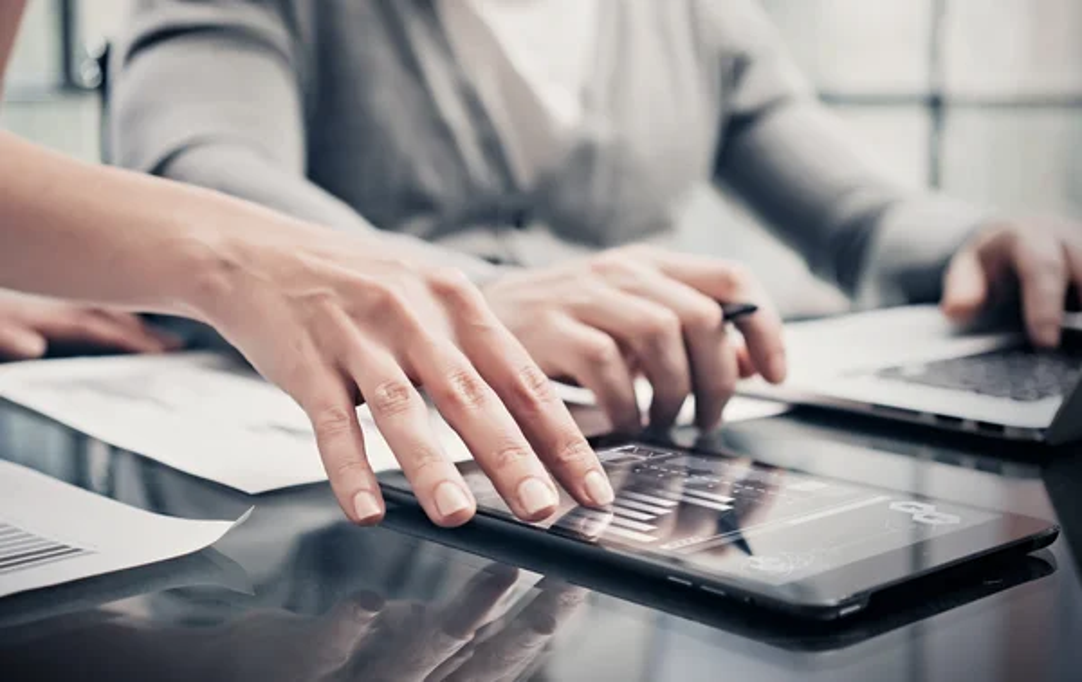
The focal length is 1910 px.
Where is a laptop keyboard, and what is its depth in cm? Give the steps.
Location: (999, 374)
Endpoints: (877, 374), (1081, 374)
Span in pixels = 1081 - 877 = 204 px
Physical span ≈ 8.9 cm
Depth = focal length · physical span / span in pixels = 1910 · 8.9 / 204 = 83.3 cm
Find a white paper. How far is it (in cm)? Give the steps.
Location: (687, 410)
Endpoints: (556, 392), (788, 410)
Span in pixels = √((788 - 556)² + (410 - 392)²) = 233 px
Physical span ≈ 10.1 cm
Depth = focal length · physical span / span in pixels = 1910 · 10.1 / 233 = 82.8 cm
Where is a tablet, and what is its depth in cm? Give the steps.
Location: (754, 527)
Endpoints: (386, 495), (1046, 543)
Span in pixels = √((1046 - 386)² + (543 - 495)²) = 662 px
Physical span ≈ 20.7 cm
Depth = focal length · physical span / span in pixels = 1910 · 20.7 / 662 = 59.7 cm
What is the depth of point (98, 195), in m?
0.688
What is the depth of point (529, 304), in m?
0.793
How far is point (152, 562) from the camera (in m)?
0.589
